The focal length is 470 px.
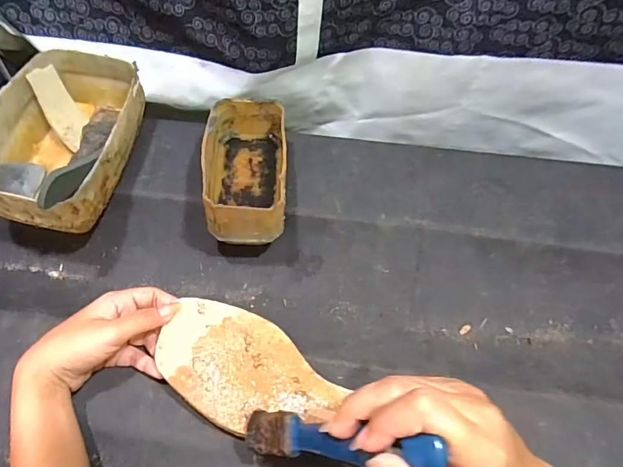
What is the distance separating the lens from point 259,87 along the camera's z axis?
25.30 inches

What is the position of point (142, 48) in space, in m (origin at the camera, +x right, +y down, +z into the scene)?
(-0.230, -0.249, 0.613)

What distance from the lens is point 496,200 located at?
18.99 inches

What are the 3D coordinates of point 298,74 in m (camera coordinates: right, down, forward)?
(-0.022, -0.215, 0.648)

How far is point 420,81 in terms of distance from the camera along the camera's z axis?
666 millimetres

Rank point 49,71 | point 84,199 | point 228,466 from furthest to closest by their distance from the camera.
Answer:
point 49,71 > point 84,199 > point 228,466

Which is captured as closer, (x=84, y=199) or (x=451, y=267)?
(x=84, y=199)

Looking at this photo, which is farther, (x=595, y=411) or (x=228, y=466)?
(x=595, y=411)

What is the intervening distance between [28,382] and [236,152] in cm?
28.1

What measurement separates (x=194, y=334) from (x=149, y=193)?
0.566 feet

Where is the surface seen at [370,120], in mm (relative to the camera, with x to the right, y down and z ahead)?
(84, -171, 740)

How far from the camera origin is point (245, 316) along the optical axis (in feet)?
1.22

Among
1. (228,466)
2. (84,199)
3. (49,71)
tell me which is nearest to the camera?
(228,466)

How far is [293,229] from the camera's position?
1.519 feet

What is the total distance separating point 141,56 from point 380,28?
315mm

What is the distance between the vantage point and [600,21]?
59.4cm

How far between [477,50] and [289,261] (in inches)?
15.24

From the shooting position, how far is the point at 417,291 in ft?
1.49

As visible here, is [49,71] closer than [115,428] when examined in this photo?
No

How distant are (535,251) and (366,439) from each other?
0.31 meters

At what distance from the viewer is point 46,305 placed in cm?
41.2

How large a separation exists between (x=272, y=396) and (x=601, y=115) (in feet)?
2.02

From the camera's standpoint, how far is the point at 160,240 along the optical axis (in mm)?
460
